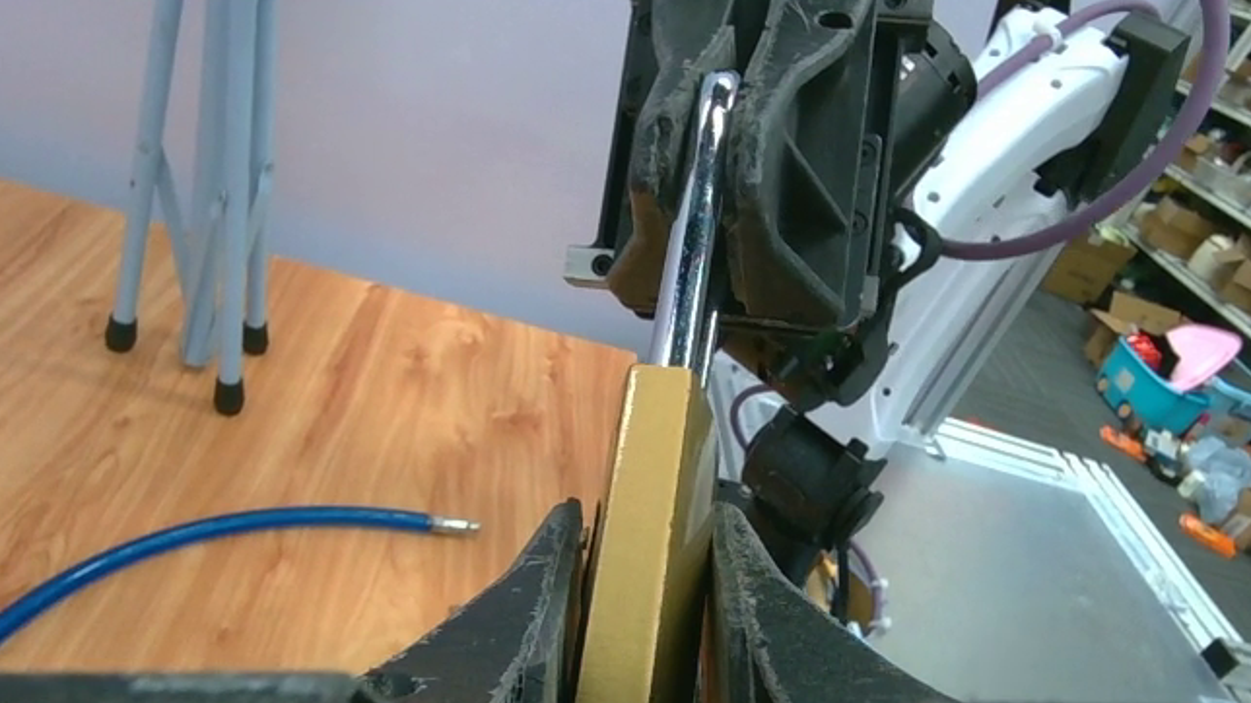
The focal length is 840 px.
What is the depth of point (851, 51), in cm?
19.5
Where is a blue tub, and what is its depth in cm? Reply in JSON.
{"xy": [1149, 404], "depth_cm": 349.7}
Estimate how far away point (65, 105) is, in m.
0.700
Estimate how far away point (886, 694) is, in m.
0.071
